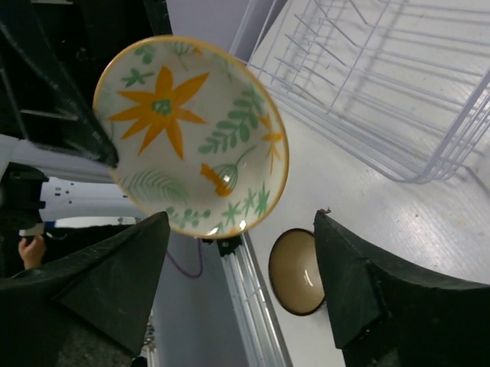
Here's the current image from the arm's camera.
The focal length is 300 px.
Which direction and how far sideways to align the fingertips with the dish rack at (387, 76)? 18.6 centimetres to the right
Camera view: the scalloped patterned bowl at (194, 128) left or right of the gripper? left
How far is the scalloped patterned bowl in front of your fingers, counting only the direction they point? 7.2 centimetres
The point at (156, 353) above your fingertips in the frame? no
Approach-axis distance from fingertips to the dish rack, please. 28.7 centimetres
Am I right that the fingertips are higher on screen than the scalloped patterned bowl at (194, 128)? no
